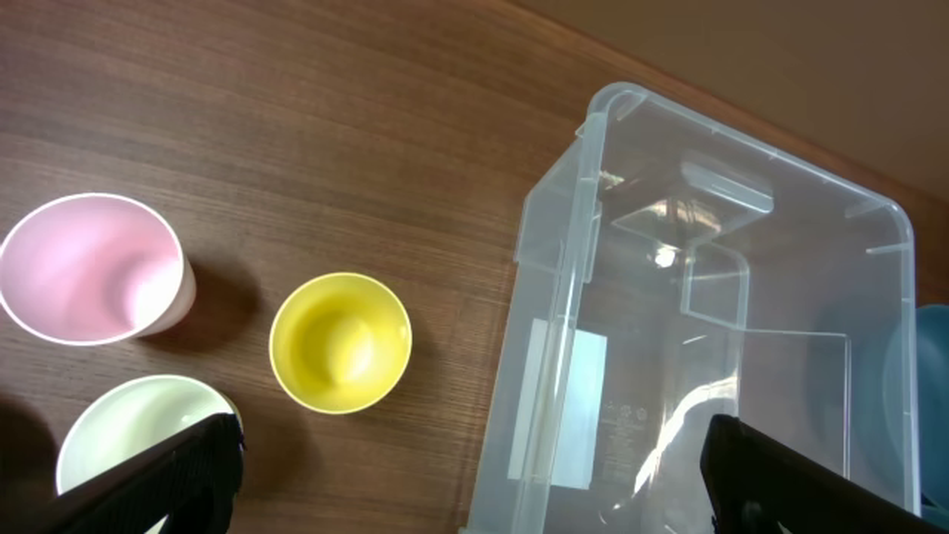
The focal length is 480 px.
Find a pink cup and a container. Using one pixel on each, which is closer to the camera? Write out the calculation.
Pink cup: at (97, 276), depth: about 29.6 cm
Container: at (713, 301), depth: about 44.9 cm
Comparison: 29.6 < 44.9
Closer to the camera: pink cup
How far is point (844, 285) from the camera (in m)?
0.38
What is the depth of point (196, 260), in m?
0.33
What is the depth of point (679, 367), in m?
0.43
